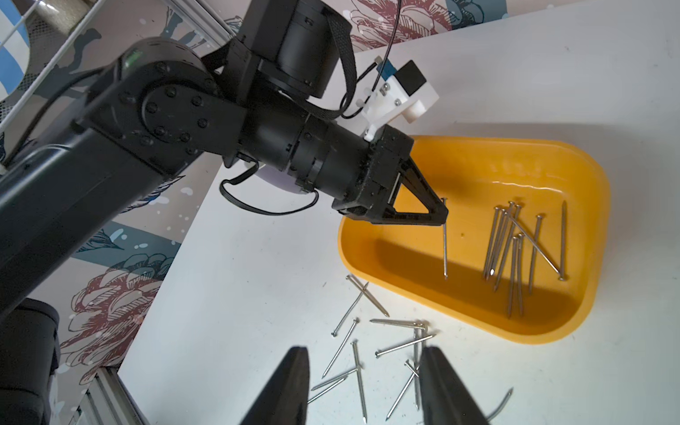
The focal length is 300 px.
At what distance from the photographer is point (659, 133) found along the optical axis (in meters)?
0.26

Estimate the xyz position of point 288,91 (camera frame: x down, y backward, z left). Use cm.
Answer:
(-8.4, -21.9, 3.6)

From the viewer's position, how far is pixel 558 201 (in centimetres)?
28.5

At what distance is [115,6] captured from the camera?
1.925 feet

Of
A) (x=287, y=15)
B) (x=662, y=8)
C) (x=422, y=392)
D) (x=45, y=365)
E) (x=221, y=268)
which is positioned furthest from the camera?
(x=221, y=268)

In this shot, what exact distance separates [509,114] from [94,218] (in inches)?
16.10

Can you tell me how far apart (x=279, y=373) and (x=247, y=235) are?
19.74 inches

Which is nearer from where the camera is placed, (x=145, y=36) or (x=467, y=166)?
(x=467, y=166)

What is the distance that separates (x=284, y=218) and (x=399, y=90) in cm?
31.6

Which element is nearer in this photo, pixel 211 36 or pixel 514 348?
pixel 514 348

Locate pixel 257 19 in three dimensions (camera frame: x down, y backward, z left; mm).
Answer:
(-121, -197, 54)

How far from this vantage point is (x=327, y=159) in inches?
9.25

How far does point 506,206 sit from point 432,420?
0.28 meters

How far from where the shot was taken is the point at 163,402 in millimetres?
527

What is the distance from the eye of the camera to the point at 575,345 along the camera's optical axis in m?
0.25

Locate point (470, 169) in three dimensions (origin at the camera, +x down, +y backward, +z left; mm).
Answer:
(-47, -335, -153)

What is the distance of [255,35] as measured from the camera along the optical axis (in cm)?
19.8

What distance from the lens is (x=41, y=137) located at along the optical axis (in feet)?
0.59

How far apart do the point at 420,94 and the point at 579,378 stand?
259 millimetres

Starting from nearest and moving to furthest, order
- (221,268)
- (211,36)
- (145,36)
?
(221,268) < (145,36) < (211,36)

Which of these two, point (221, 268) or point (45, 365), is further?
point (221, 268)

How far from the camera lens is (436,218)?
0.888ft

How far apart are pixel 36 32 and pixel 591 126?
0.77m
